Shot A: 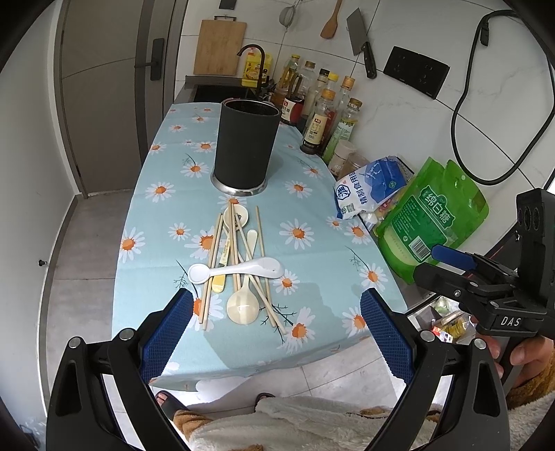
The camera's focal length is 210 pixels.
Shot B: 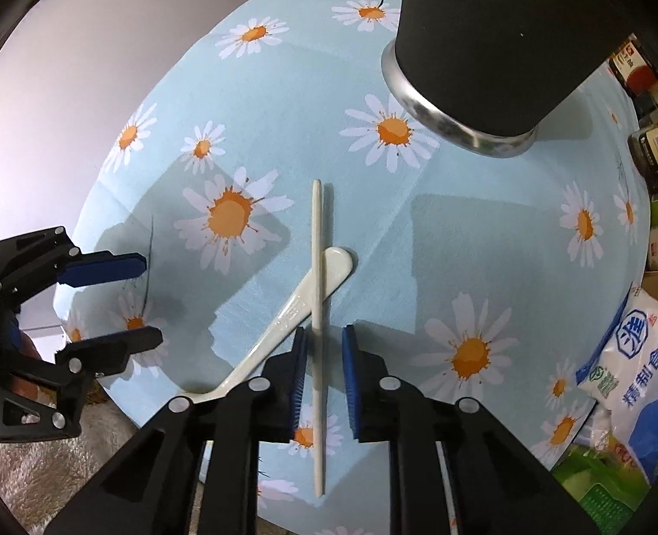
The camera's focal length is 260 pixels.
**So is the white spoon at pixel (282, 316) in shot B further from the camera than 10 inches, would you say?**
No

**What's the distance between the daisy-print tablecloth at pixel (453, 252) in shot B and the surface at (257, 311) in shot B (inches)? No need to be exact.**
4 inches

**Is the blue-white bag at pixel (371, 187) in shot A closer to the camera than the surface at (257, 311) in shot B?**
No

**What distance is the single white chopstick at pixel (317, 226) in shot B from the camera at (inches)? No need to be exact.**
5 inches

